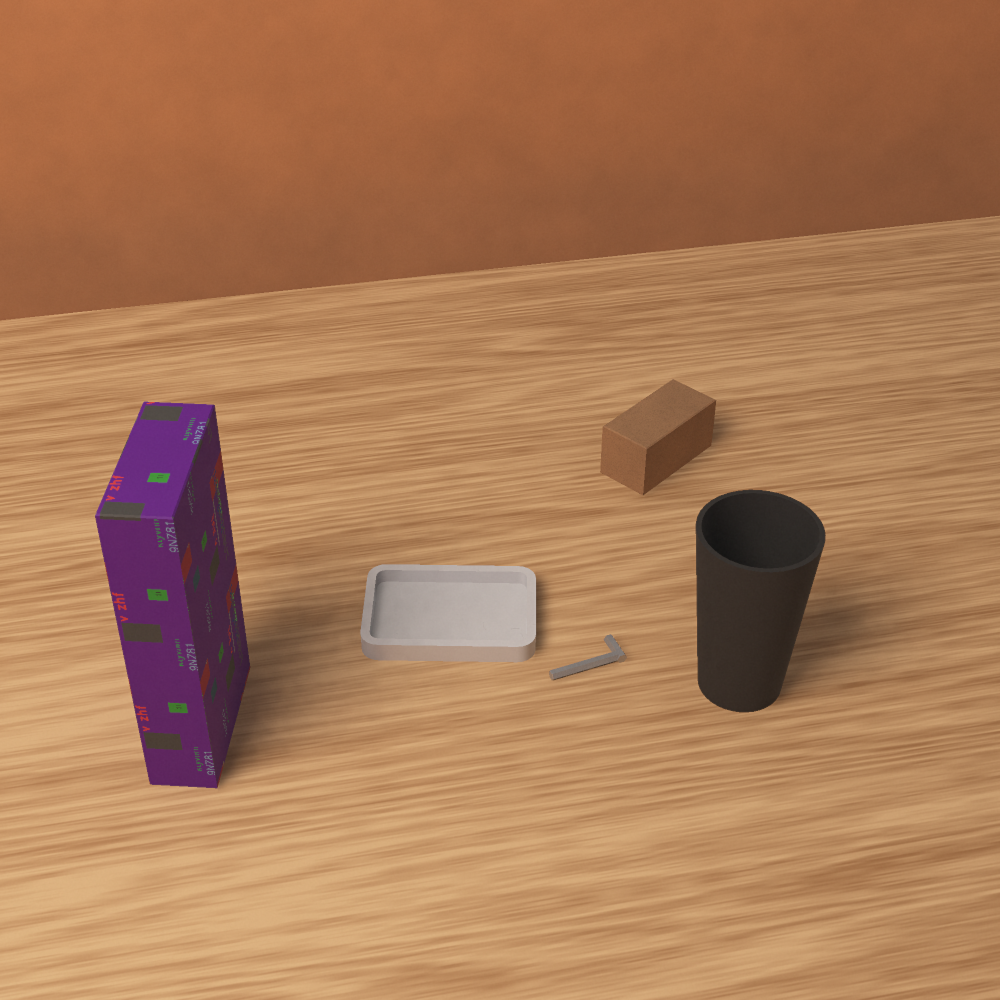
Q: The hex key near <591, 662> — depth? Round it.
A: about 0.90 m
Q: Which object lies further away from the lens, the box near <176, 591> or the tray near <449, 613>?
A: the tray
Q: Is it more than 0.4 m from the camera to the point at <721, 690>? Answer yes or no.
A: yes
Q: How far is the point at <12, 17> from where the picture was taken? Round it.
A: about 1.17 m
